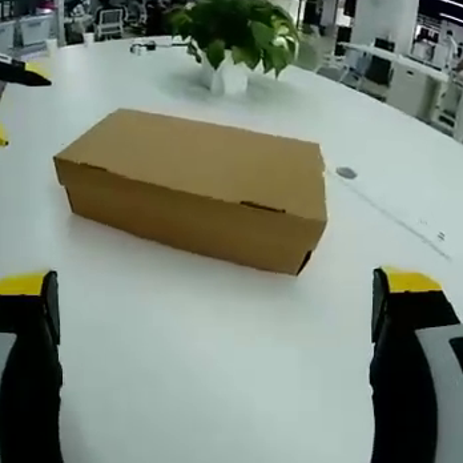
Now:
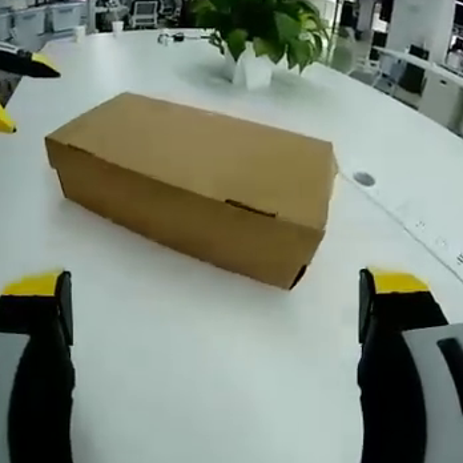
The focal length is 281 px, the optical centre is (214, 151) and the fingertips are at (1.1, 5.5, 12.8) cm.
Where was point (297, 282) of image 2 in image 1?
[303, 268]
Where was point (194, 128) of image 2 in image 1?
[194, 139]
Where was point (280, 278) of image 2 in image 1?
[286, 266]
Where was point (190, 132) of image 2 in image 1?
[191, 143]
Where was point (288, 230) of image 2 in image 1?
[294, 223]
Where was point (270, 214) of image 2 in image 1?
[280, 210]
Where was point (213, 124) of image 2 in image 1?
[209, 134]
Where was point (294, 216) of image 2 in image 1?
[298, 211]
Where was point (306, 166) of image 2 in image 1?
[299, 167]
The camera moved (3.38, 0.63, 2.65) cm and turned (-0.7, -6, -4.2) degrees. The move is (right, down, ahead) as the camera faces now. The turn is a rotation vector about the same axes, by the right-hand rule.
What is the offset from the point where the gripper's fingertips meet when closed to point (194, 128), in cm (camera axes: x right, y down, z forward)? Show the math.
In image 1: (194, 139)
Lens distortion: small
Without the rotation = (194, 139) rotated by (0.7, 6, 4.2) degrees = (224, 135)
Parallax in x = 224 − 194 = 30 px
Pixels from centre = 224 − 214 = 10 px
Depth = (focal length × move right − pixels from centre × move ahead) ÷ parallax = (281 × 3.38 − 10 × 2.65) ÷ 30 = (949.78 − 26.5) ÷ 30 = 923.28 ÷ 30 = 30.8 cm
Right of the camera = (x − centre x) × depth ÷ focal length = (194 − 214) × 30.8 ÷ 281 = -2.2 cm
Down from the camera = (y − centre y) × depth ÷ focal length = (128 − 151) × 30.8 ÷ 281 = -2.5 cm
Offset = (right, down, depth) − fingertips = (-2.2, -2.5, 30.8) − (1.1, 5.5, 12.8) = (-3.3, -8.0, 18.0) cm
Between the fingers? no
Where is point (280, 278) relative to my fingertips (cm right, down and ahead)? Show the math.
In image 1: (286, 266)
Lens distortion: significant, but it mostly cancels in the depth
Without the rotation = (286, 266) rotated by (0.7, 6, 4.2) degrees = (309, 272)
Parallax in x = 309 − 280 = 29 px
Pixels from centre = 309 − 214 = 95 px
Depth = (focal length × move right − pixels from centre × move ahead) ÷ parallax = (281 × 3.38 − 95 × 2.65) ÷ 29 = (949.78 − 251.75) ÷ 29 = 698.03 ÷ 29 = 24.1 cm
Right of the camera ≈ 6.2 cm
Down from the camera ≈ 12.0 cm
Offset = (right, down, depth) − fingertips = (6.2, 12.0, 24.1) − (1.1, 5.5, 12.8) = (5.1, 6.5, 11.3) cm
Between the fingers? no
